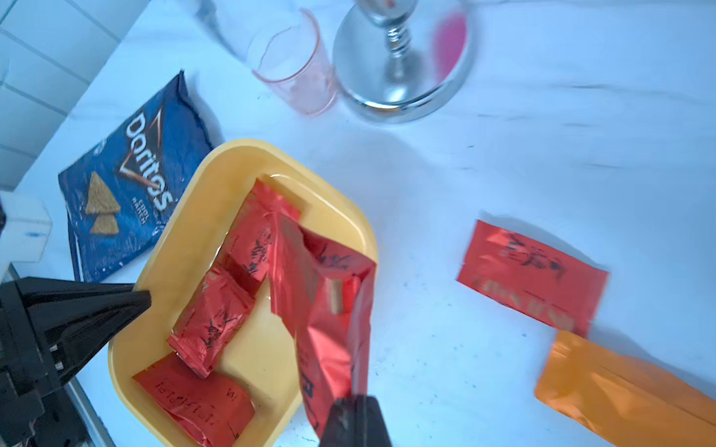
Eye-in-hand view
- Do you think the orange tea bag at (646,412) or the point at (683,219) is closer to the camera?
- the orange tea bag at (646,412)
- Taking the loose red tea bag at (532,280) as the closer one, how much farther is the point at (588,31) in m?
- 0.046 meters
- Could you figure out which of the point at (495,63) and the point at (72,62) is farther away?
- the point at (72,62)
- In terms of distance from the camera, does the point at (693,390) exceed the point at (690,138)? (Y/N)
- N
